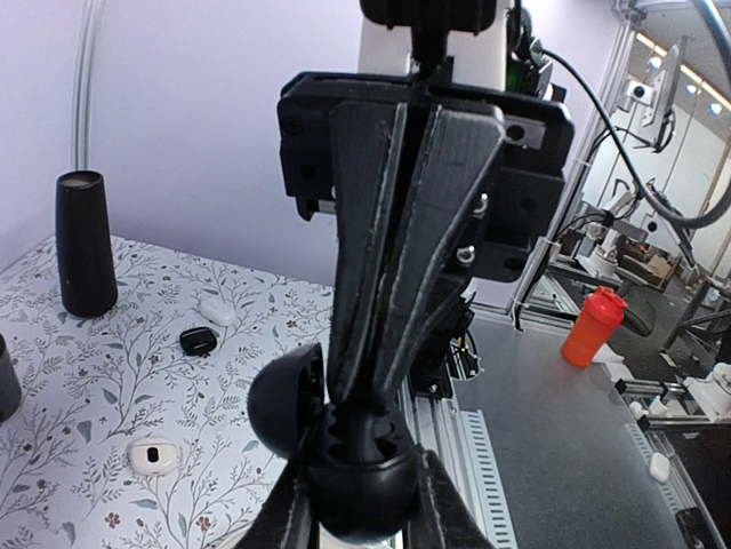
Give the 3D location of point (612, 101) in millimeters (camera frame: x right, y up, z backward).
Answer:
(495, 332, -610)

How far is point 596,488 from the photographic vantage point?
0.45 metres

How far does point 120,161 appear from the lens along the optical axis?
0.70 m

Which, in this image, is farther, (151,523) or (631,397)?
(631,397)

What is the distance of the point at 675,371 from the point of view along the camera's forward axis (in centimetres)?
232.0

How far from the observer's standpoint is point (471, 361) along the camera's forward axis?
0.66m

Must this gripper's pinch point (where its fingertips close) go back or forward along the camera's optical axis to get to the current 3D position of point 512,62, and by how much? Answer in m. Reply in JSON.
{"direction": "forward", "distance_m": 0.108}

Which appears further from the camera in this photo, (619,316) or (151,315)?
(619,316)

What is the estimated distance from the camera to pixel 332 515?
0.07 meters

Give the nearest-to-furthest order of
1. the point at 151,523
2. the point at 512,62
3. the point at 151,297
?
1. the point at 512,62
2. the point at 151,523
3. the point at 151,297

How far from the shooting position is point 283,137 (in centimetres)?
12.3

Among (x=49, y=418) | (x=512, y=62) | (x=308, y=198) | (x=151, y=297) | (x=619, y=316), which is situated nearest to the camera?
(x=308, y=198)

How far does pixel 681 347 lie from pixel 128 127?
4158mm

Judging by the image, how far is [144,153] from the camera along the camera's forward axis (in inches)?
27.14

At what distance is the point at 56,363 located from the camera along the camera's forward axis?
41.0 cm

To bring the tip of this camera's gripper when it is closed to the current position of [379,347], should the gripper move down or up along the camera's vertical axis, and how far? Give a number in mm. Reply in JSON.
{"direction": "up", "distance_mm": 35}

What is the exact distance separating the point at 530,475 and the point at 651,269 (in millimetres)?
4404

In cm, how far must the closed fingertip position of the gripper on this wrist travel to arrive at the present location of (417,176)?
7.6

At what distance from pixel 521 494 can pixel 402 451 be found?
488 mm

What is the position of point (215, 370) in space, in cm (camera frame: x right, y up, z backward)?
(-20.3, -13.9, -50.3)

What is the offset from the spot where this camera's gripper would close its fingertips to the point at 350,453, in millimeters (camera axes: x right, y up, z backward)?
(-3, 16, 23)

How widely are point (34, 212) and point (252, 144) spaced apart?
474 millimetres

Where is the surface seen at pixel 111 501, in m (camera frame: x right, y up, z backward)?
(-0.258, -0.238, -0.294)

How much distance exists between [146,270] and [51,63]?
0.45 m

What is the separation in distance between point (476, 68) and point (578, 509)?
1.859 feet

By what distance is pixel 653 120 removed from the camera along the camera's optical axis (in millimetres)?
531

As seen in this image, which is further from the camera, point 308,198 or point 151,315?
point 151,315
